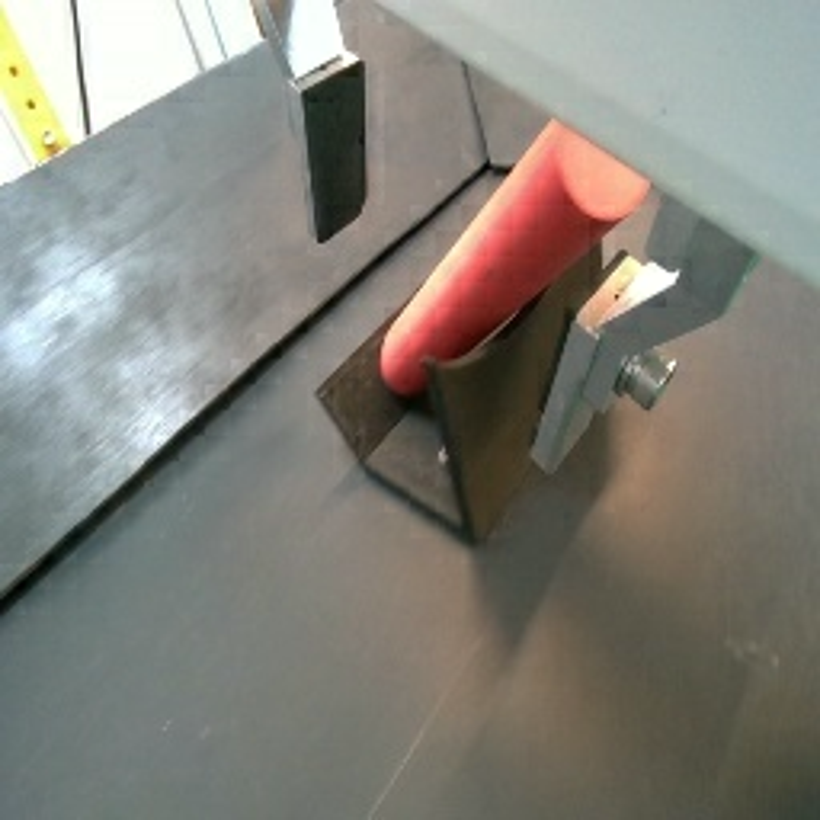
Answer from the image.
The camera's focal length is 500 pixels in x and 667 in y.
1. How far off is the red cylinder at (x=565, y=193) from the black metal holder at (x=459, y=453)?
83 millimetres
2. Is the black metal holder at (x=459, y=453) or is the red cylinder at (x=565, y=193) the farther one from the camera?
the black metal holder
